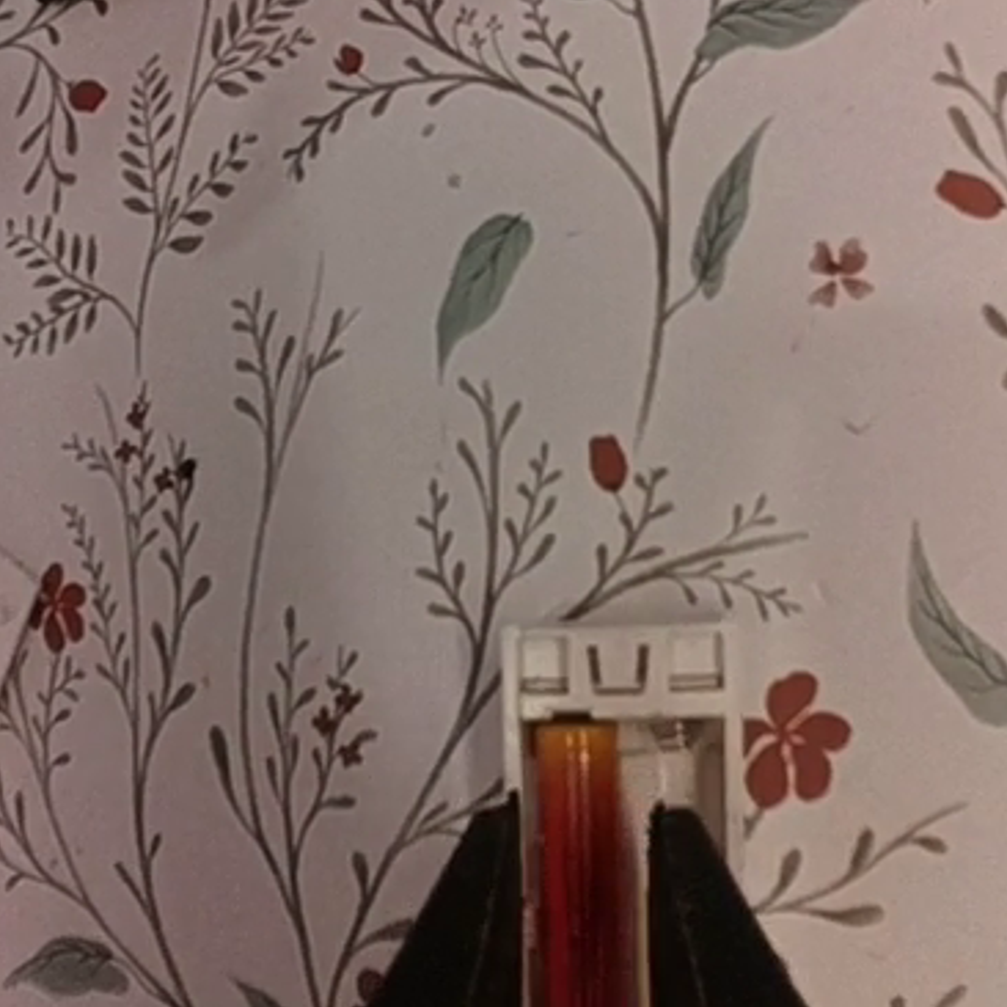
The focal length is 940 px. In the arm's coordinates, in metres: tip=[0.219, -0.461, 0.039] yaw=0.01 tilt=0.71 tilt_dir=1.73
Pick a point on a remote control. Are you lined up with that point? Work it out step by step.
Remote control: pixel (617, 672)
Where the gripper would land if lowered straight down: (615, 791)
Offset right in the picture ≈ 0.003 m
Offset up in the picture ≈ 0.019 m
Picture right, in the arm's axes = (cos(yaw), sin(yaw)) = (cos(0.01), sin(0.01)) = (1.000, 0.010)
Picture up, in the arm's axes = (-sin(yaw), cos(yaw)) = (-0.010, 1.000)
Move = offset right × picture right + offset up × picture up = 0.003 × (1.000, 0.010) + 0.019 × (-0.010, 1.000) = (0.003, 0.019) m
Target = tip + move = (0.219, -0.461) + (0.003, 0.019) = (0.222, -0.442) m
Length of the move = √(0.003² + 0.019²) = 0.019 m
Lined up (within 0.02 m)? 0.019 < 0.02, so yes
